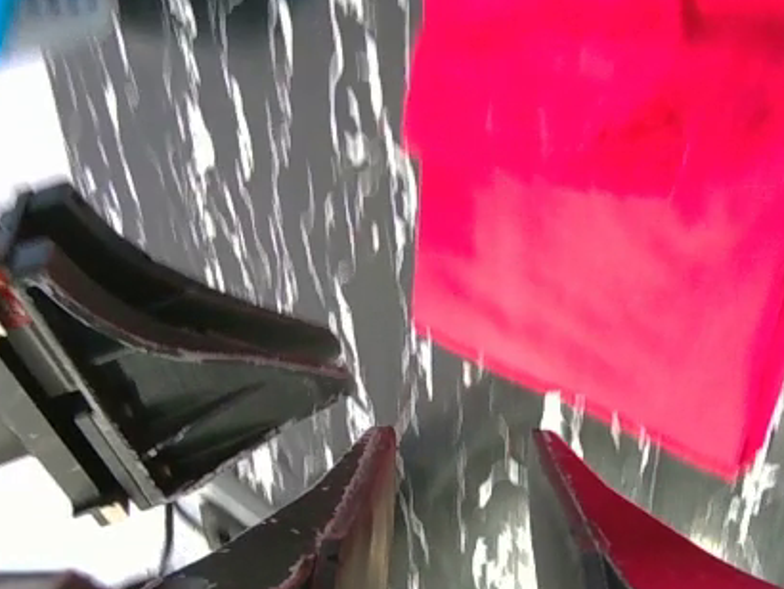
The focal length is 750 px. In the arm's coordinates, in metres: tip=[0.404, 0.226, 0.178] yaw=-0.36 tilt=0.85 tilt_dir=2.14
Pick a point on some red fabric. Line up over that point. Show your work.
Red fabric: at (654, 56)
Where the gripper would land: (767, 265)
Gap right in the picture: about -0.048 m
Gap up in the picture: about 0.065 m
Picture right, in the arm's axes = (cos(yaw), sin(yaw)) = (cos(-0.36), sin(-0.36)) = (0.936, -0.352)
Picture up, in the arm's axes = (-sin(yaw), cos(yaw)) = (0.352, 0.936)
Move = gap right * picture right + gap up * picture up = -0.048 * (0.936, -0.352) + 0.065 * (0.352, 0.936) = (-0.022, 0.078) m
Target = tip + move = (0.404, 0.226) + (-0.022, 0.078) = (0.382, 0.304) m
Length of the move = sqrt((-0.022)^2 + 0.078^2) = 0.081 m
Already lined up (within 0.02 m)? 0.081 >= 0.02, so no
